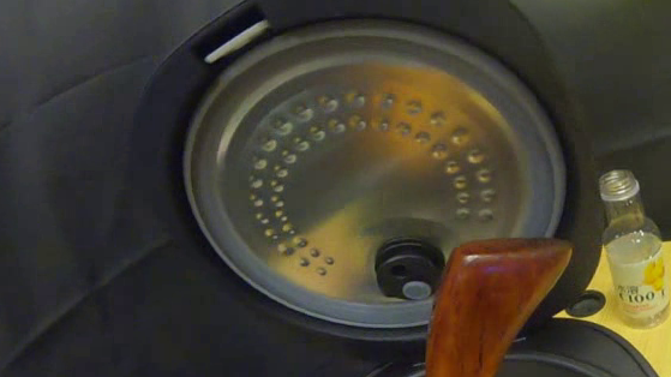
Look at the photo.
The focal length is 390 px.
Of the surface at (x=627, y=60) and the surface at (x=527, y=370), which has the smaller depth?
a: the surface at (x=527, y=370)
b: the surface at (x=627, y=60)
Answer:
a
The surface at (x=665, y=108) and the surface at (x=523, y=119): distance?
a: 24.3 cm
b: 12.7 cm
c: 46.6 cm
Answer:
c
Would the surface at (x=149, y=342) be farther from the viewpoint than the surface at (x=665, y=108)?
a: Yes
b: No
Answer:
a
Along the viewing direction, how far away is the surface at (x=515, y=364)?
a: 39.9 cm
b: 18.9 cm
Answer:
b
Depth reading at the surface at (x=523, y=119)?
a: 23.8 cm
b: 14.4 cm
Answer:
b
depth of the surface at (x=169, y=349)
a: 28.6 cm
b: 61.1 cm
Answer:
b
